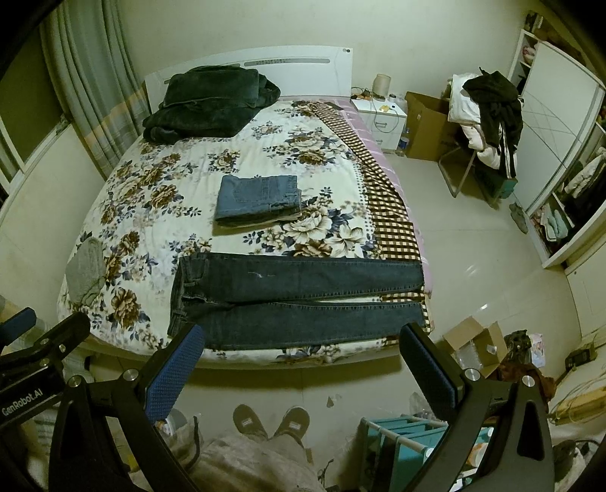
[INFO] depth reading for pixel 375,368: 1101 mm
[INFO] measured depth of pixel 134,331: 698 mm
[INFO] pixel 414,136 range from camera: 1794 mm
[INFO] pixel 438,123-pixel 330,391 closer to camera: pixel 330,391
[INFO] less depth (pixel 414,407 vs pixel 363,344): pixel 363,344
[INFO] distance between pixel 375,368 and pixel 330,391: 271 mm
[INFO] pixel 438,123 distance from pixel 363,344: 2019 mm
